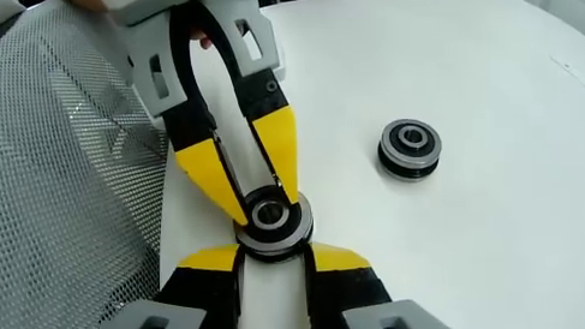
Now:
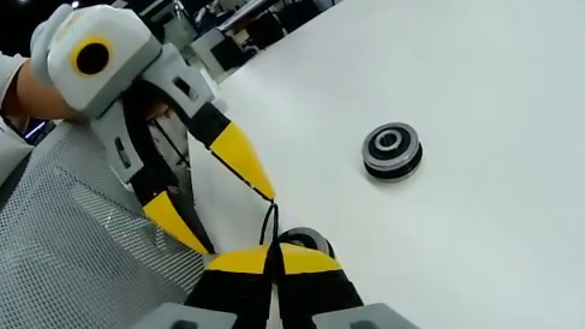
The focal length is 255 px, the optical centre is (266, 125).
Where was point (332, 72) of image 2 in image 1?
[362, 47]
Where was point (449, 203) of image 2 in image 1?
[449, 226]
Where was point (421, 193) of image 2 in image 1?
[425, 204]
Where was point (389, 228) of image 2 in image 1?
[386, 227]
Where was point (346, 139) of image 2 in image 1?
[362, 117]
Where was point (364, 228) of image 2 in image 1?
[360, 217]
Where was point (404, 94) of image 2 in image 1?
[431, 100]
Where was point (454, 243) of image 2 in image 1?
[443, 267]
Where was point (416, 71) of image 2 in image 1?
[448, 84]
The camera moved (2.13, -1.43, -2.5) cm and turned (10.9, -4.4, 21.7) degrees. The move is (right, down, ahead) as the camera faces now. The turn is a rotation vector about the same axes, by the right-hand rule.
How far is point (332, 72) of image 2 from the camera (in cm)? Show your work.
In image 1: (362, 47)
Lens distortion: too large to triangulate
Depth ≈ 32.9 cm
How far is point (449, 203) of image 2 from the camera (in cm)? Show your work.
In image 1: (449, 226)
Lens distortion: too large to triangulate
Depth ≈ 11.6 cm
